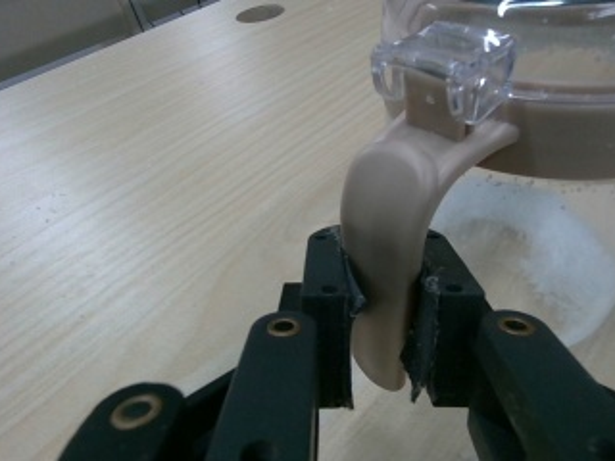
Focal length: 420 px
Please tell me the depth of point 110,29 as seen from the camera. Round it. Answer in a sentence.

The camera depth at point 110,29 is 137 centimetres.

Along the camera's optical axis, how much farther is point 125,135 than point 172,233? Round it. Answer in a sentence.

The offset in depth of point 125,135 relative to point 172,233 is 8 centimetres.

Camera distance of point 2,145? Round it. Answer in a sentence.

Seen from the camera, point 2,145 lies at a depth of 30 centimetres.

How far does point 8,373 lie from the point of view of this shot? Round it. Answer in a sentence.

The camera sees point 8,373 at a depth of 16 centimetres.

Going by depth from the camera, is point 329,435 the nearer one relative to point 4,329? Write 1 for yes and 0 for no.

1

Checking: how far is point 2,145 from point 4,329? Round it. Answer in a sentence.

Measured in 3D, the distance from point 2,145 to point 4,329 is 17 centimetres.

I want to know how far point 110,29 is from point 125,135. Round it. Answer in a sentence.

The 3D distance between point 110,29 and point 125,135 comes to 134 centimetres.

